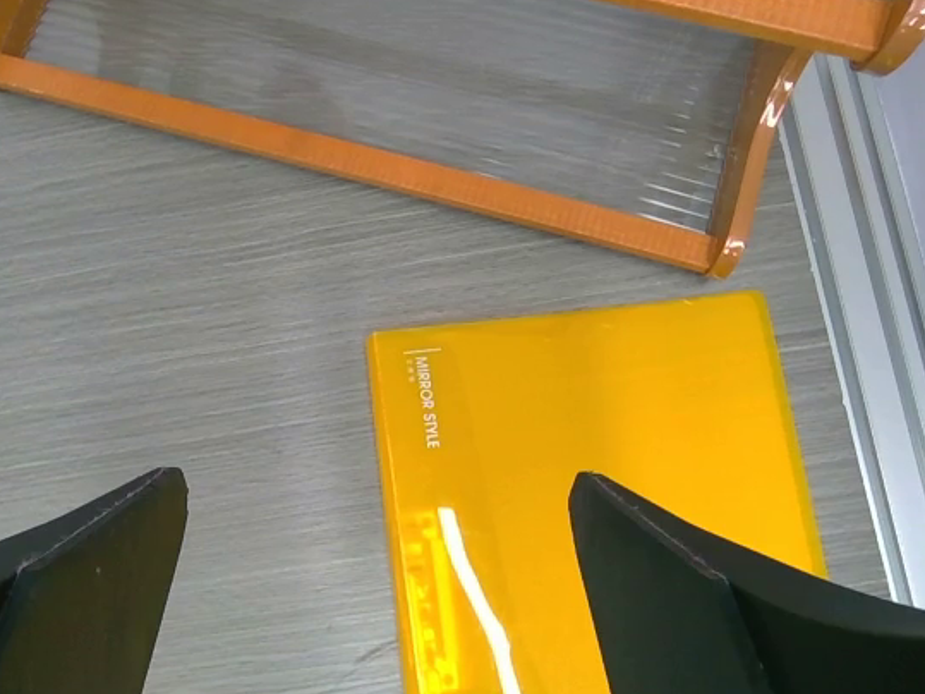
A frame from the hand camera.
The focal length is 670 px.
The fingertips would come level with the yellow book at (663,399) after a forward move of 166 mm.
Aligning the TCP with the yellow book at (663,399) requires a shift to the right.
